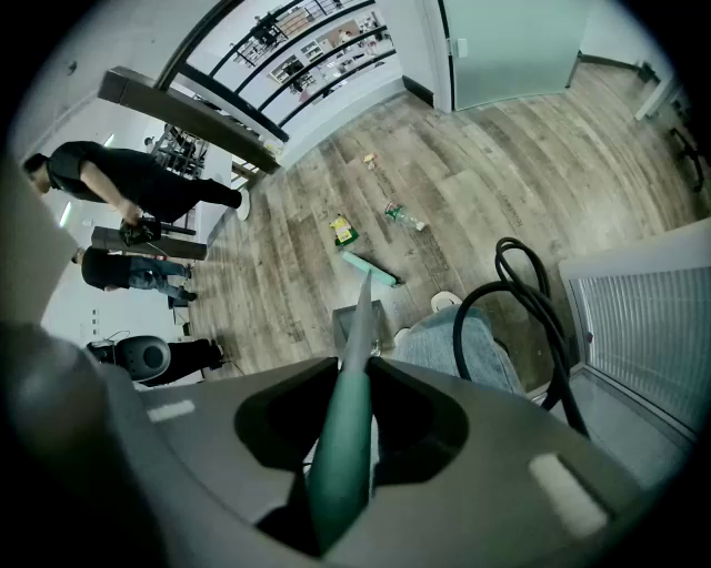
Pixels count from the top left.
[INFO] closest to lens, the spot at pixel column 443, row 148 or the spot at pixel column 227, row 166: spot at pixel column 443, row 148
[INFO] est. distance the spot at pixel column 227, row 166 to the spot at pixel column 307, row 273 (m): 3.223
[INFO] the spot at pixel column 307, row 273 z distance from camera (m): 0.890
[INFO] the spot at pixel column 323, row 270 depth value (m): 0.843
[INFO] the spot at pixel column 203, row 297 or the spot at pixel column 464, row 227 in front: spot at pixel column 464, row 227
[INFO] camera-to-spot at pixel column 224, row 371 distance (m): 1.321
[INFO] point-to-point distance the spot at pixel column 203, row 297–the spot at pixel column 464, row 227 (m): 2.456
